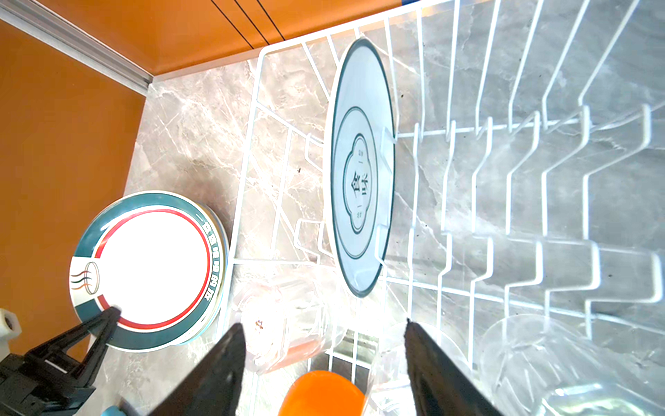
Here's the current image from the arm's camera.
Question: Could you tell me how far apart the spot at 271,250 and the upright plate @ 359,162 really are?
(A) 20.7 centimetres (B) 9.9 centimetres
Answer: (A)

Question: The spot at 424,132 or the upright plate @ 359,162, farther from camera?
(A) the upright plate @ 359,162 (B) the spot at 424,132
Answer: (B)

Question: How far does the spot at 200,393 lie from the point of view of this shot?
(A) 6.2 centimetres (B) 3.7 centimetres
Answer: (A)

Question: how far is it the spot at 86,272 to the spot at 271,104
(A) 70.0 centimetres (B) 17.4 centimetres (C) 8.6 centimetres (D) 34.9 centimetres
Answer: (D)

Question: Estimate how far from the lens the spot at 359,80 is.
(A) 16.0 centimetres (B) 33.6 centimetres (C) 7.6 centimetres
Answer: (A)

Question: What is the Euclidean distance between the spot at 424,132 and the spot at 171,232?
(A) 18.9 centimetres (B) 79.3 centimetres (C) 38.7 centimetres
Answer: (C)

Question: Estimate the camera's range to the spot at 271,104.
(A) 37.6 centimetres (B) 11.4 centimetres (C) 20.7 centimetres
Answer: (A)

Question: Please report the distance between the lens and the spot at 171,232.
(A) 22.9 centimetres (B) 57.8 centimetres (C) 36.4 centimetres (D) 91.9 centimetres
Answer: (C)

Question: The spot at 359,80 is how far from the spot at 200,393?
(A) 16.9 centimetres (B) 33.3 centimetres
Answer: (A)

